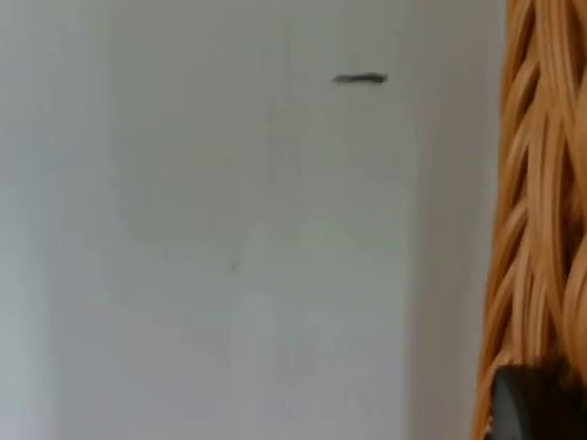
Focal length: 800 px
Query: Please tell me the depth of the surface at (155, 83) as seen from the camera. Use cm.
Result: Estimated at 18.0cm.
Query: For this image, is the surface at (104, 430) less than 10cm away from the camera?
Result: nope
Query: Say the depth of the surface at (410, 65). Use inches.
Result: Roughly 8.0in.
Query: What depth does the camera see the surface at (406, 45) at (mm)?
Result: 202mm from the camera.
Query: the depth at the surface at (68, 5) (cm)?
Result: The surface at (68, 5) sits about 16.9cm away.
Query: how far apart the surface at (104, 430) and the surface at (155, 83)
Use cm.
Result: That's roughly 8.4cm.
